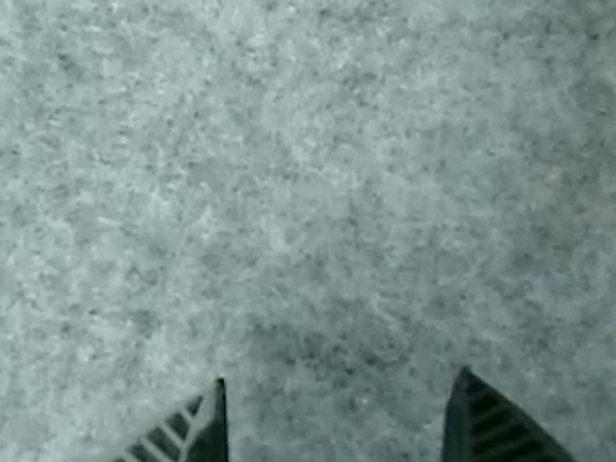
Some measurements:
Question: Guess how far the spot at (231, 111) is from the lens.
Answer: I'd say 12.3 cm.

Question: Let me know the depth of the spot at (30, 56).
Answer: 12.1 cm or so.

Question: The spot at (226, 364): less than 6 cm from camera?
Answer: No.

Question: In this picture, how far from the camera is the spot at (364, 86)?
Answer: Approximately 12.4 cm.

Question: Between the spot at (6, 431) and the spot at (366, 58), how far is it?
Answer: Just about 7.8 cm.

